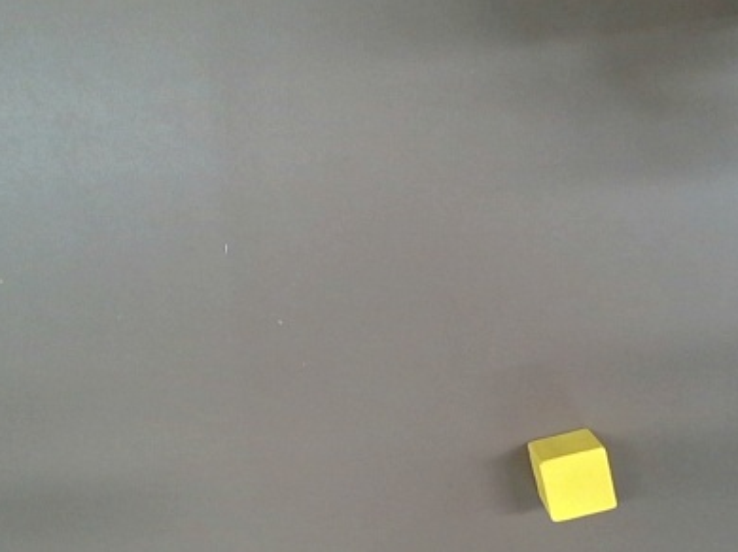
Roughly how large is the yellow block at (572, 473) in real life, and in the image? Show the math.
Real size ≈ 6.2 cm
Endpoints: (563, 433), (582, 514)
Apparent size = sqrt((582 - 563)^2 + (514 - 433)^2) = 83 px
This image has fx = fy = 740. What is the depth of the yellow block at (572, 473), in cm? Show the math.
Distance from the camera = focal length * real size / apparent size = 740 * 6.2 / 83 = 55.3 cm
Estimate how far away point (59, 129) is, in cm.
53.1
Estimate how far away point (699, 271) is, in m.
0.548
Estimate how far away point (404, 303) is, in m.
0.556
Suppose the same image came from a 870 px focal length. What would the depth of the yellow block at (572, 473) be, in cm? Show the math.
Distance from the camera = focal length * real size / apparent size = 870 * 6.2 / 83 = 65.0 cm
